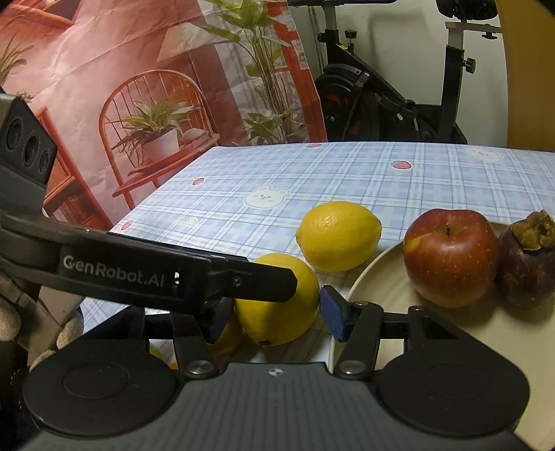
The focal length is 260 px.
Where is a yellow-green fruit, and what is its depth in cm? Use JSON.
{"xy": [338, 235], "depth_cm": 17.1}
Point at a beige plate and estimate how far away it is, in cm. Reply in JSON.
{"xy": [382, 281], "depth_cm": 15.9}
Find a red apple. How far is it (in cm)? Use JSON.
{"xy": [450, 248], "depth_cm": 11.2}
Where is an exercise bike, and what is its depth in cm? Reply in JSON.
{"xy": [363, 107], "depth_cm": 99.8}
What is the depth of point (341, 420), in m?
0.038
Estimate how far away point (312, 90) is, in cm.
103.5
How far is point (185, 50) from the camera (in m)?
0.717
